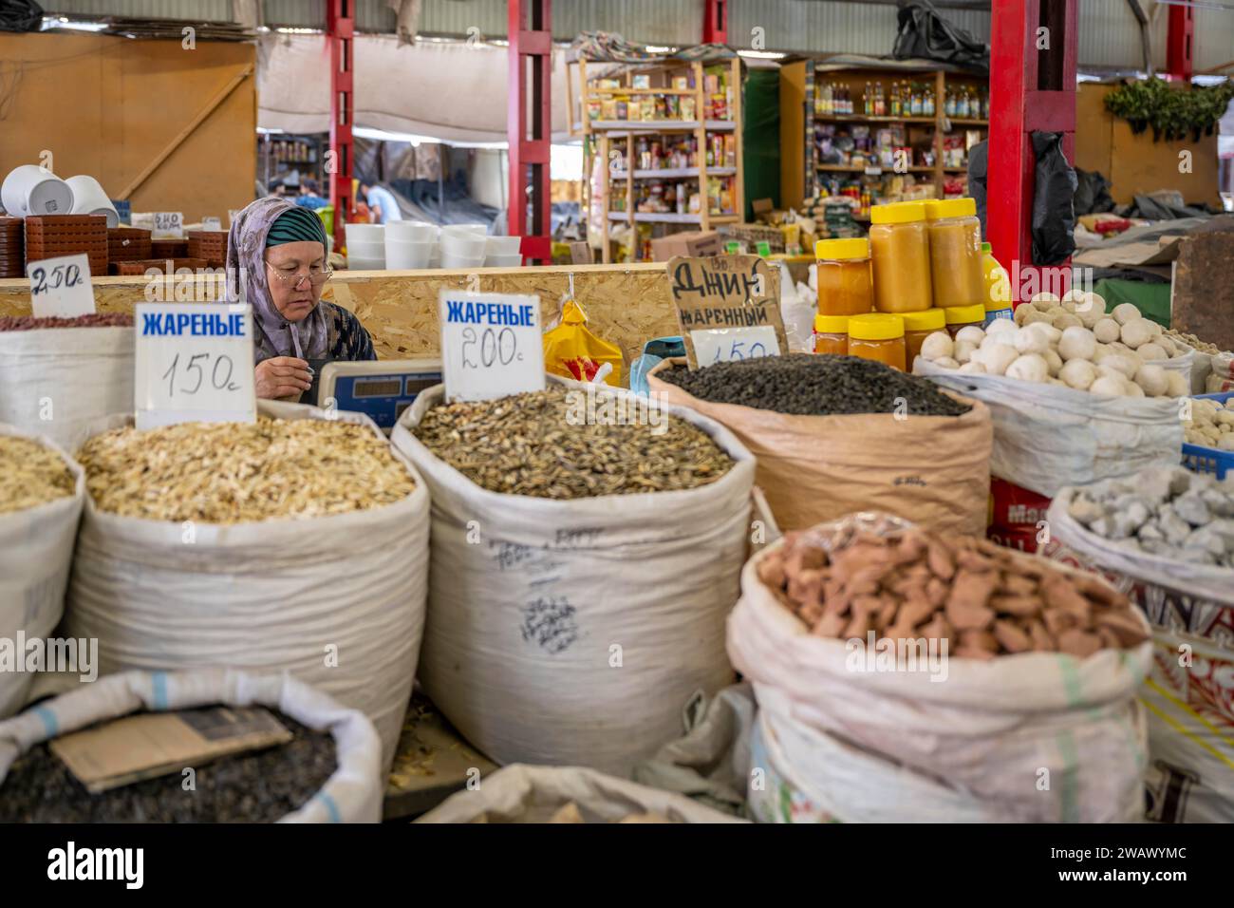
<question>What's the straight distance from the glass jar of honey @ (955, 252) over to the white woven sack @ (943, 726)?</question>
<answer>1.61 m</answer>
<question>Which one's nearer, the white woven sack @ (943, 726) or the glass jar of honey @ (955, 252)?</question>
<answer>the white woven sack</answer>
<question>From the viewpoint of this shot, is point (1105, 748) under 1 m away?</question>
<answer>nope</answer>
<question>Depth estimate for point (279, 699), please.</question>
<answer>2.20 m</answer>
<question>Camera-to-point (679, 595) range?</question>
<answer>2.46 m</answer>
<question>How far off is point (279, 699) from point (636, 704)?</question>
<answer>0.53 m</answer>
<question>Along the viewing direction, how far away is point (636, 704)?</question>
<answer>2.46 m</answer>
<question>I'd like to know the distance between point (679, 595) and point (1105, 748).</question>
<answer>0.65 m</answer>
